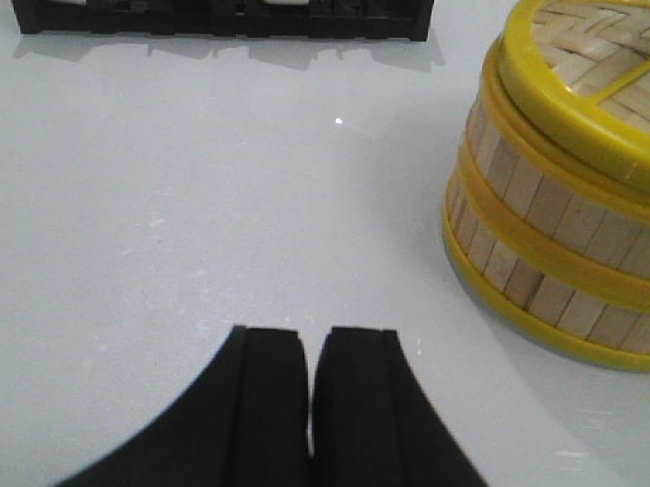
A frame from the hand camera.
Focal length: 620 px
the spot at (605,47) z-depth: 33.3 cm
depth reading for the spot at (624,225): 30.6 cm
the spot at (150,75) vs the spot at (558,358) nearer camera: The spot at (558,358)
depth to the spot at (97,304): 37.9 cm
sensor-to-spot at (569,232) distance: 32.8 cm
